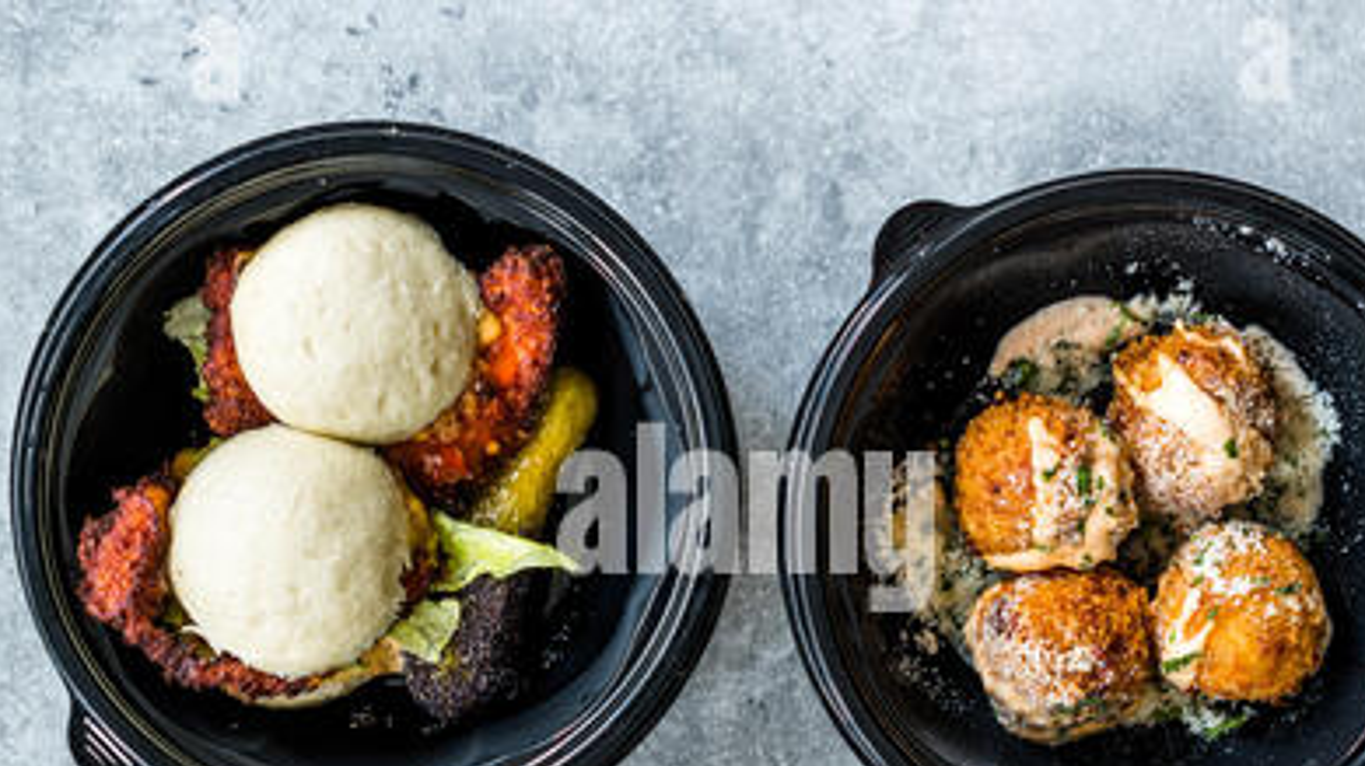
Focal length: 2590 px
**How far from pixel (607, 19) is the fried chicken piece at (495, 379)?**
12.3 centimetres

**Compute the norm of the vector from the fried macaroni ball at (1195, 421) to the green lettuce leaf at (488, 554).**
17.9 centimetres

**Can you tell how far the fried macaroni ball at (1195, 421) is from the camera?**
64.7 centimetres

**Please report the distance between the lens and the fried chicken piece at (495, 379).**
63.7 centimetres

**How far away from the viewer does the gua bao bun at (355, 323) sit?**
62.3 centimetres

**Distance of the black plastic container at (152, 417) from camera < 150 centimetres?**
yes

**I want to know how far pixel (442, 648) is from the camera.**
64.7 centimetres

